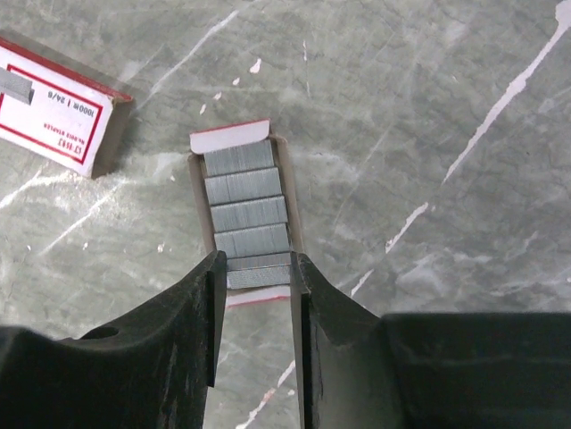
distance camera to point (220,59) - 17 centimetres
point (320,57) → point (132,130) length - 9 centimetres
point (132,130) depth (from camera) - 18 centimetres
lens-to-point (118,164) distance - 18 centimetres
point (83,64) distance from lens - 17 centimetres
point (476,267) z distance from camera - 19 centimetres
